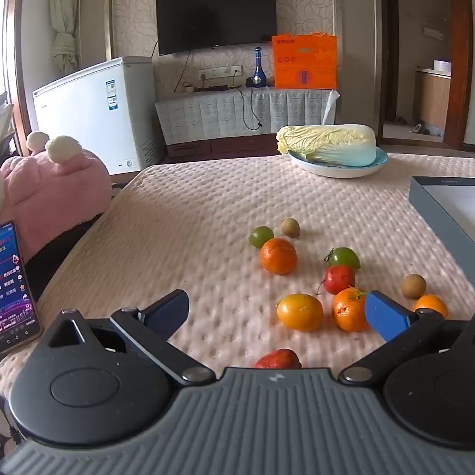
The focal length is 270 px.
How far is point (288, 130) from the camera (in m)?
0.514
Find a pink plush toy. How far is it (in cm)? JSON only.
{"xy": [52, 190], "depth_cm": 28.3}
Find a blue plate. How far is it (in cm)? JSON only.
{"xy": [340, 170], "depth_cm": 45.4}
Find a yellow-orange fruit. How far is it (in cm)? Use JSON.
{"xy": [299, 312], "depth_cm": 21.3}
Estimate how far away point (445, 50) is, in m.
2.612
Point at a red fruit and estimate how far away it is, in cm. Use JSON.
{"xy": [278, 360], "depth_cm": 17.1}
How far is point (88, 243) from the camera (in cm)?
33.4
